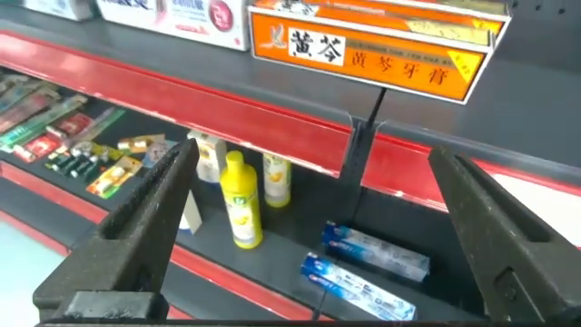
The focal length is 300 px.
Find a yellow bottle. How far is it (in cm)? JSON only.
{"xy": [239, 184], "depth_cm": 46.9}
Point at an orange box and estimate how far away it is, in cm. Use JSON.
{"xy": [416, 53], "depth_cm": 22.5}
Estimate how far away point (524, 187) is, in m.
0.193
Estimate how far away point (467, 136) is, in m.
0.210
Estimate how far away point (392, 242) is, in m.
0.614
